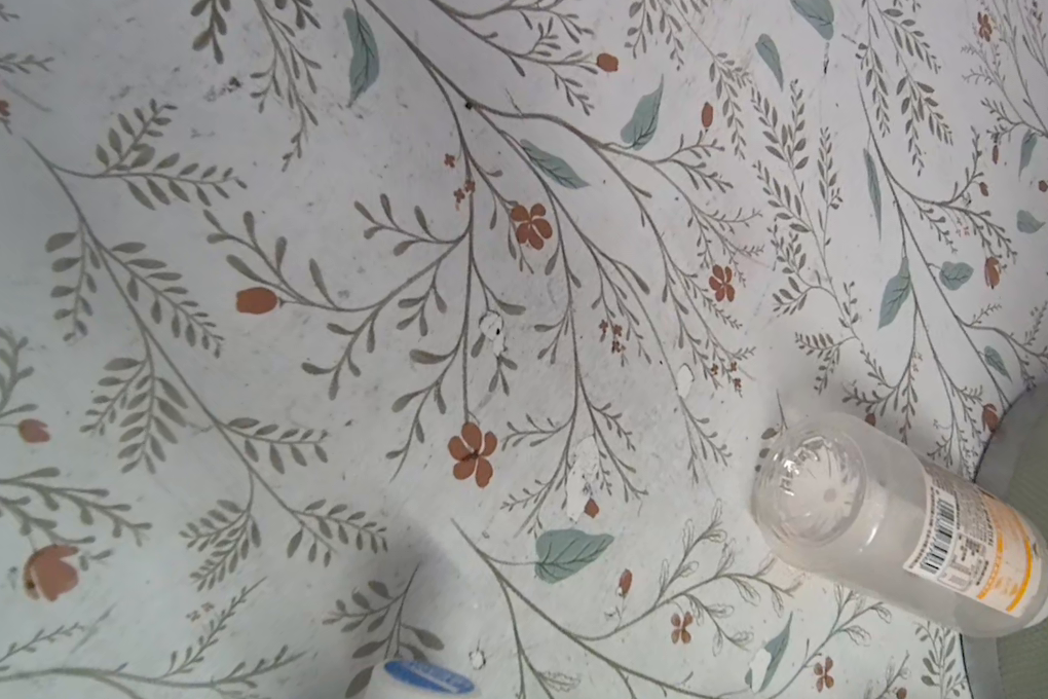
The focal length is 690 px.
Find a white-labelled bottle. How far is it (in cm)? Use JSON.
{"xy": [873, 518], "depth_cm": 23.9}
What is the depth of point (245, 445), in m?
0.19
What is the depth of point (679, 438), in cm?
26.6
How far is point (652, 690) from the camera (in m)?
0.26
